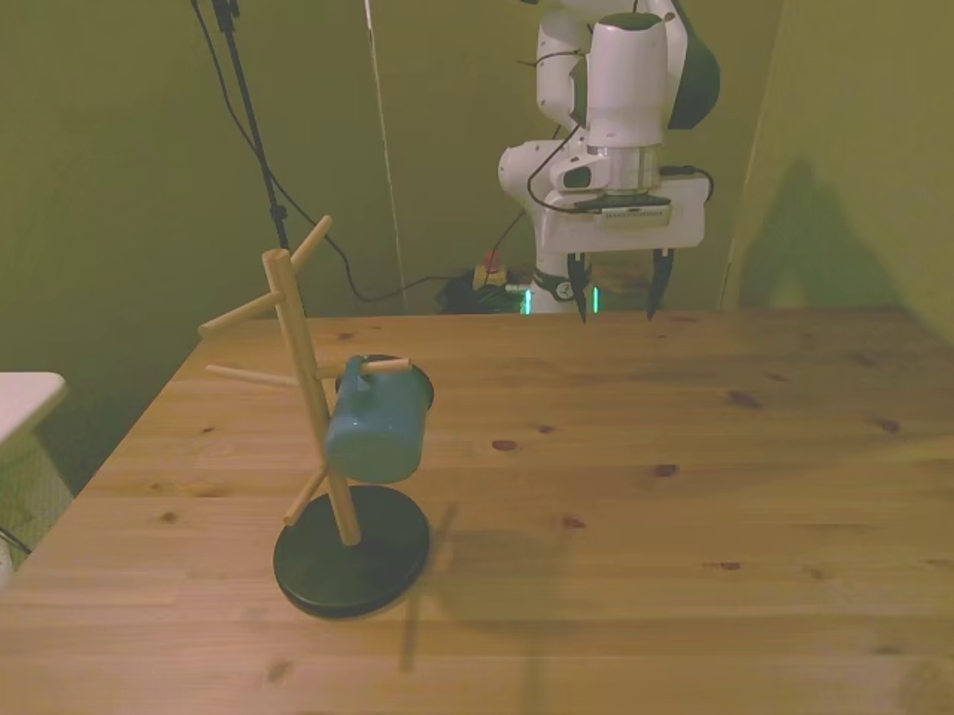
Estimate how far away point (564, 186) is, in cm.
67.1
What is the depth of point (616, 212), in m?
0.698
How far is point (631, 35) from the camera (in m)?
0.596
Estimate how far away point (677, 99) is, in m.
0.692
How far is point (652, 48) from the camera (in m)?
0.600
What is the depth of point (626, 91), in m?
0.614
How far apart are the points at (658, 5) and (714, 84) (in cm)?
15.2
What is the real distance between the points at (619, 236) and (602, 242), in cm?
2.0
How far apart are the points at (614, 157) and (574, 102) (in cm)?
9.9
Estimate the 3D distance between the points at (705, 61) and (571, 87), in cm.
15.6
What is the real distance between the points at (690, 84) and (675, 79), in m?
0.018
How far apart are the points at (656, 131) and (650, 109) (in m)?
0.028
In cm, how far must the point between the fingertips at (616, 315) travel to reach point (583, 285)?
6.7
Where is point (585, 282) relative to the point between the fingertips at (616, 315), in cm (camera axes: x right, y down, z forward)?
-4.7, -4.0, -3.0
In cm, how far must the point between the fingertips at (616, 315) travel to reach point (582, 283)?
7.0
